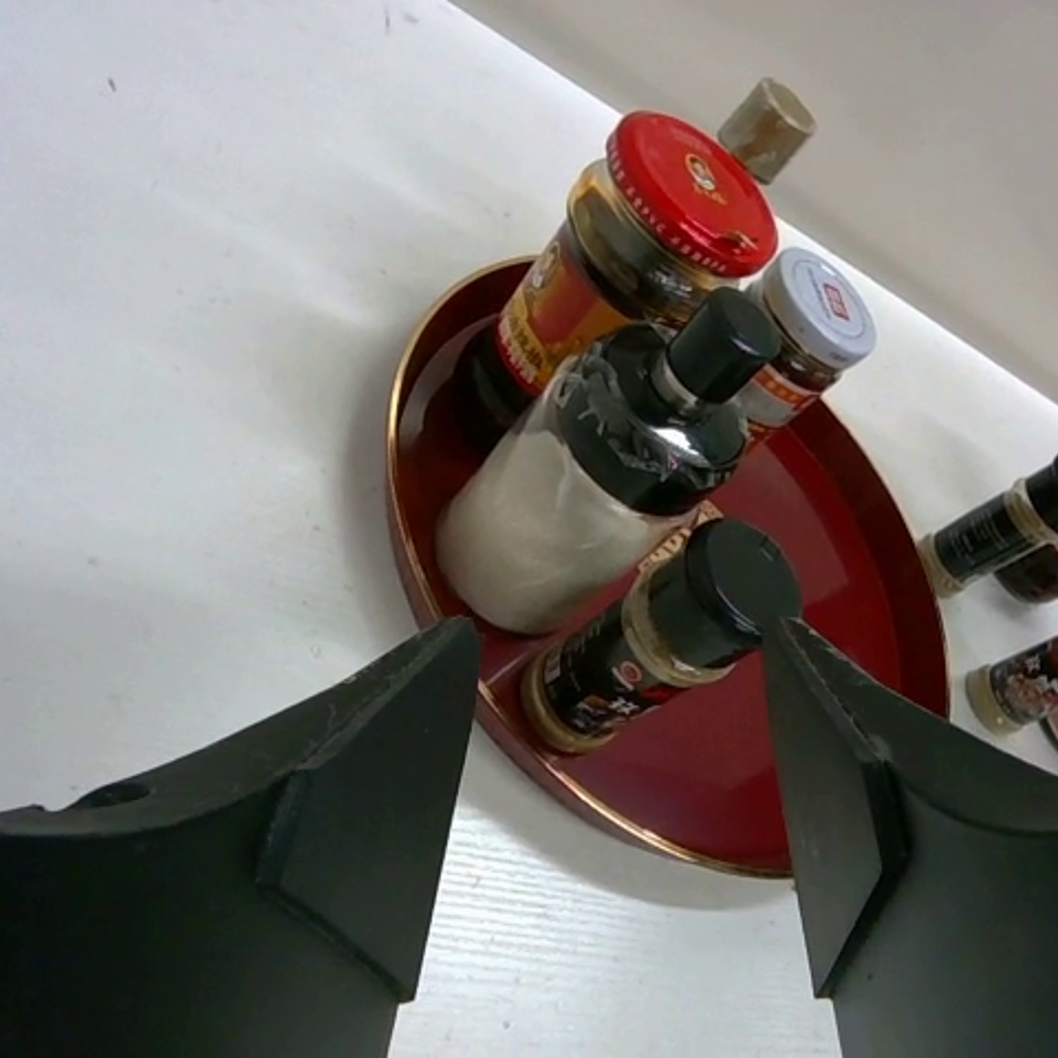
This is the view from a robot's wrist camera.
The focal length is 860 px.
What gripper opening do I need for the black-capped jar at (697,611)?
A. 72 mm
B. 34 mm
B. 34 mm
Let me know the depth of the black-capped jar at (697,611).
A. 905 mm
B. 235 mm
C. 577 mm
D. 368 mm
B. 235 mm
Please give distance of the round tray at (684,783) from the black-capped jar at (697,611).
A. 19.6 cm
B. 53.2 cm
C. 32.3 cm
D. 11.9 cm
D. 11.9 cm
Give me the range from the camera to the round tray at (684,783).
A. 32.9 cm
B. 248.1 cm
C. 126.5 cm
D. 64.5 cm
A. 32.9 cm
